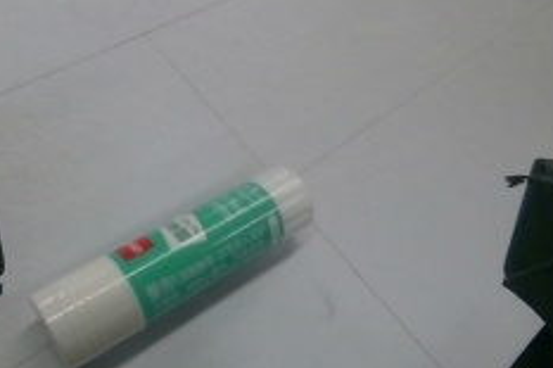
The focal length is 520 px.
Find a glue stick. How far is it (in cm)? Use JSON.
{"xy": [174, 264], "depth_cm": 15.7}
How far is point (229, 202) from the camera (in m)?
0.171
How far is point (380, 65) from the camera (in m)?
0.250
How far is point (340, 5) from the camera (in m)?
0.263
